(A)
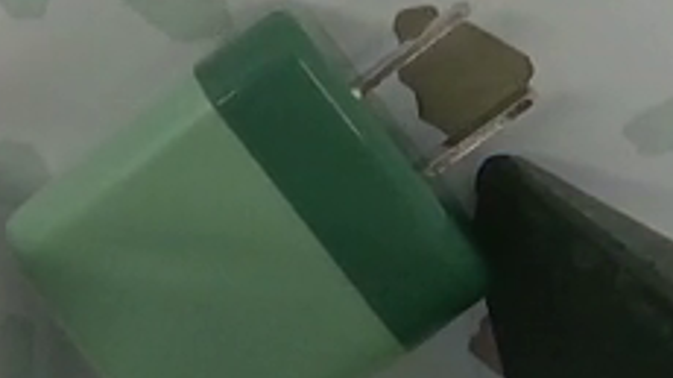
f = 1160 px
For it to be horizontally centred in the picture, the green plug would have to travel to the right.
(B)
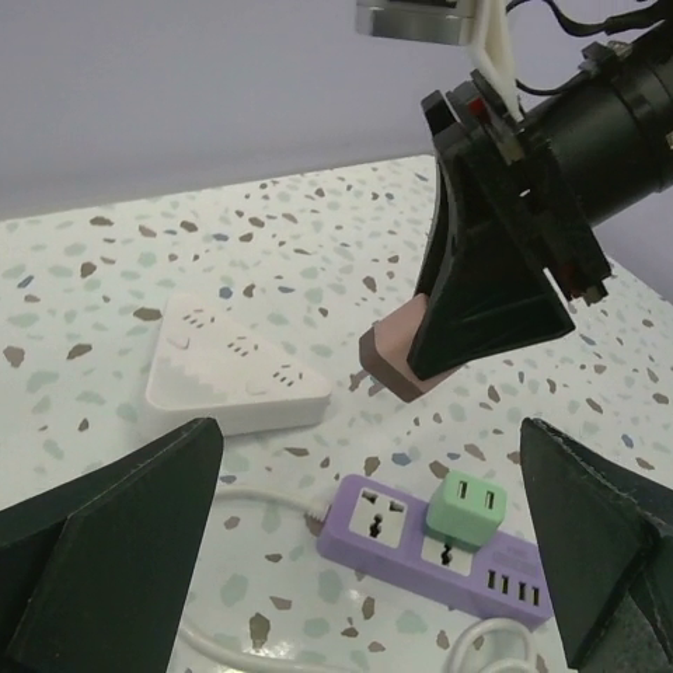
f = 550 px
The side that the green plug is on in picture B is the right.
